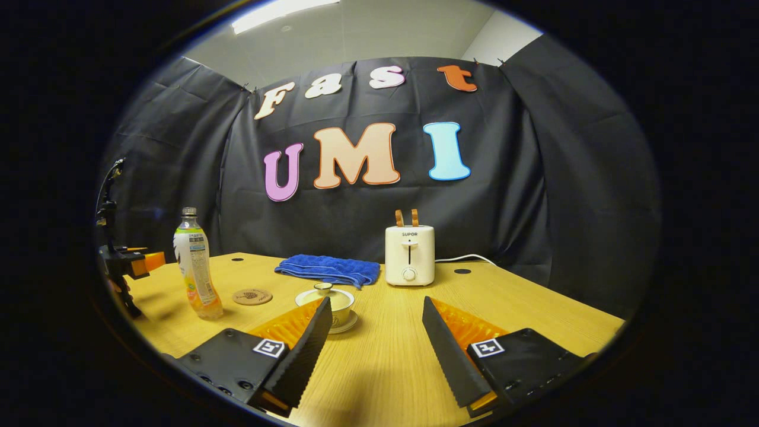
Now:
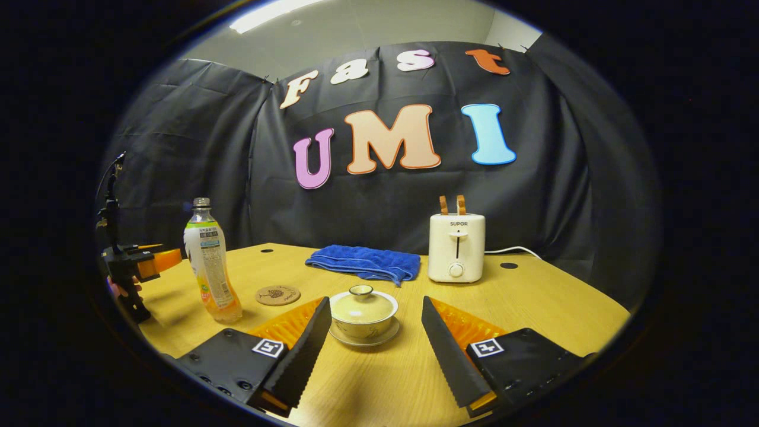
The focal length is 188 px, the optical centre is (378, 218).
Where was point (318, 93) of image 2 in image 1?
[291, 107]
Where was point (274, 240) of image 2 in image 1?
[243, 250]
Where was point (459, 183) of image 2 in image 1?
[417, 198]
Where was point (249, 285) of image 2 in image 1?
[225, 288]
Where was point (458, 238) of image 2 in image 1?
[409, 247]
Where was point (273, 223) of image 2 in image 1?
[242, 233]
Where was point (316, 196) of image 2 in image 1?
[284, 208]
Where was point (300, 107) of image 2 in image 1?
[274, 119]
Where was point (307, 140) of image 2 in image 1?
[277, 153]
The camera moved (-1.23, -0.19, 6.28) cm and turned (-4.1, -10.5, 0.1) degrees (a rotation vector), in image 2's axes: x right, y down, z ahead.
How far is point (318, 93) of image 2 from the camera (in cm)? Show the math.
Same point in image 1: (291, 107)
Lens distortion: too large to triangulate
Estimated depth: about 89.5 cm
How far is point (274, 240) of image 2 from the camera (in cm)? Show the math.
Same point in image 1: (243, 250)
Lens distortion: too large to triangulate
Estimated depth: about 101.3 cm
